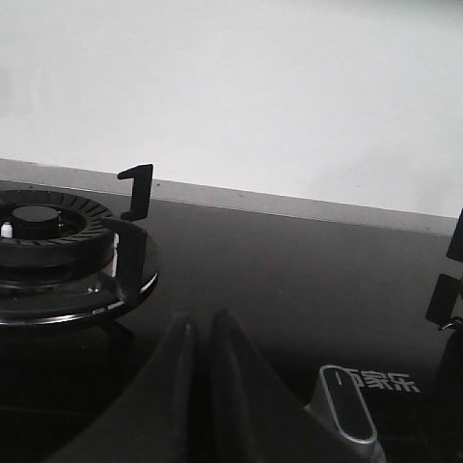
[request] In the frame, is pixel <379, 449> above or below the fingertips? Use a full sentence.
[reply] In the frame, pixel <379, 449> is below the fingertips.
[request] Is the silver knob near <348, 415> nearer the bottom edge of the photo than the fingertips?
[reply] Yes.
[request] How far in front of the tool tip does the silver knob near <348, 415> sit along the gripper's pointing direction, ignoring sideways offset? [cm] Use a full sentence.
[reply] Measured along the approach axis, the fingertips are short of the silver knob near <348, 415> by 4.5 cm.
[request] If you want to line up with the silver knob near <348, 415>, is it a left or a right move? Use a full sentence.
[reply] For alignment with the silver knob near <348, 415>, the direction of travel is right.
